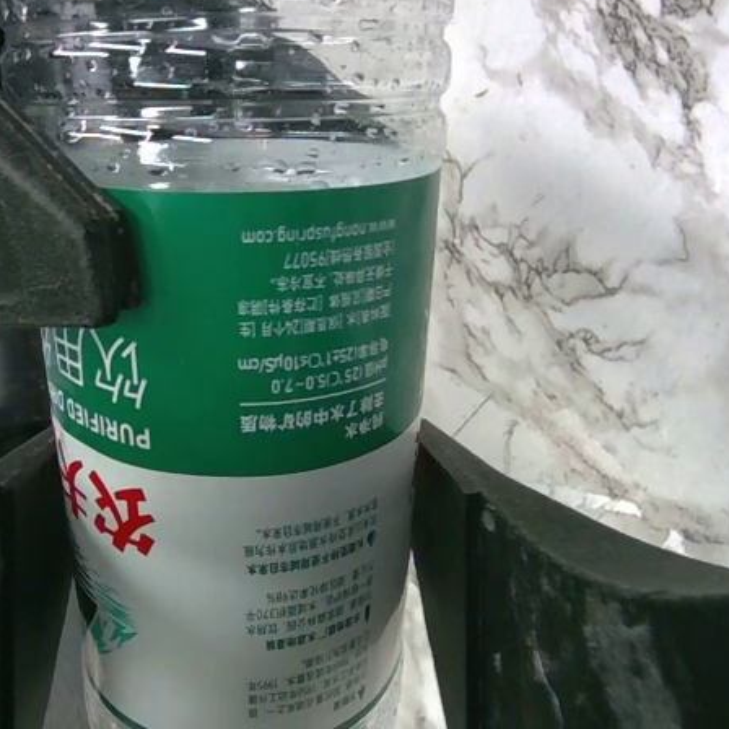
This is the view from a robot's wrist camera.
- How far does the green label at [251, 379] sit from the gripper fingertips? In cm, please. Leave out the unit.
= 6.6
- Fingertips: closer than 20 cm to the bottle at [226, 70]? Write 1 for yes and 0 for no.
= 1
